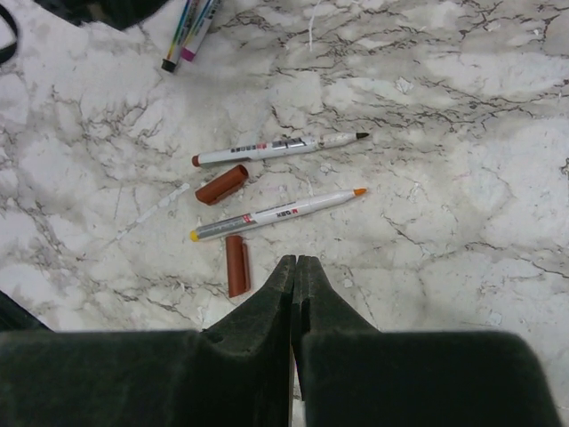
Between the point at (55, 230) and the point at (430, 115), the greater distance from the camera belongs to the point at (55, 230).
The vector from the point at (496, 213) to the point at (531, 389) has a length of 188mm.
Of the two, the point at (383, 308) and the point at (143, 138), the farther is the point at (143, 138).
From the viewpoint of this photo, the point at (531, 389) is 30mm away.
